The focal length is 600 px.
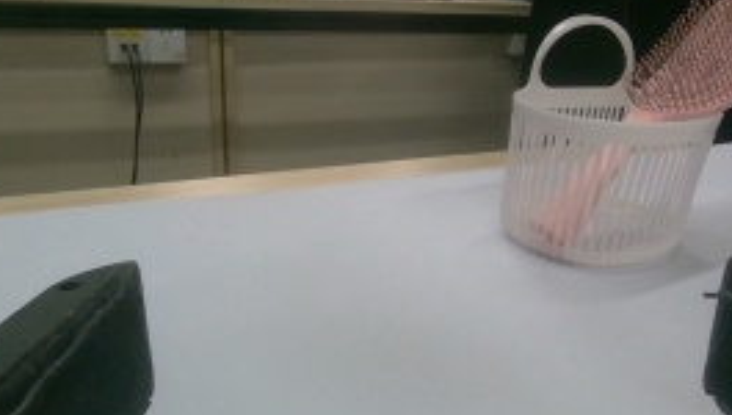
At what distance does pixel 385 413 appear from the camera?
0.240 metres

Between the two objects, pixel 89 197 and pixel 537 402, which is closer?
pixel 537 402

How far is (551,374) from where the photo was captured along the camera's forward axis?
269mm

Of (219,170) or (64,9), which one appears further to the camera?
(219,170)

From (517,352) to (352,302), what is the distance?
89 mm

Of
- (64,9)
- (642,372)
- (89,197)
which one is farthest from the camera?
(64,9)

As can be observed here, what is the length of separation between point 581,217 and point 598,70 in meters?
1.214

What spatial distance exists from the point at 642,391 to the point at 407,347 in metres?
0.107

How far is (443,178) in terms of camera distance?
505 mm

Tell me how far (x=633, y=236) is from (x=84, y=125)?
1331 millimetres

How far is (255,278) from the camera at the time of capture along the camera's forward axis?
33.7 centimetres

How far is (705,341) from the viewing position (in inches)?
11.92

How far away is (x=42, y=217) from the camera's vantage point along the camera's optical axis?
0.392 m

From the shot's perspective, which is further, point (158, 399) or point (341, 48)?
point (341, 48)

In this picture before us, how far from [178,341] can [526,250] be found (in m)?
0.226

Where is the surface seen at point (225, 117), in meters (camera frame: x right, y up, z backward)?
(-0.358, 0.226, -1.543)

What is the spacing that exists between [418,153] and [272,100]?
485 mm

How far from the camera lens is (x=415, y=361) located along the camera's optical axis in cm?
27.4

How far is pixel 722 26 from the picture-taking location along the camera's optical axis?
0.390 m

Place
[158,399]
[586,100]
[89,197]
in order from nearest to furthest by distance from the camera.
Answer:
[158,399], [586,100], [89,197]

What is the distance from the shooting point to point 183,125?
1.496m

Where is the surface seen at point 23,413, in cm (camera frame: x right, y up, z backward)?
(-3.5, -2.1, -6.0)

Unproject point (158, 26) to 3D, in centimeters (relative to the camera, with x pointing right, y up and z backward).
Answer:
(-44.8, 38.9, -132.2)
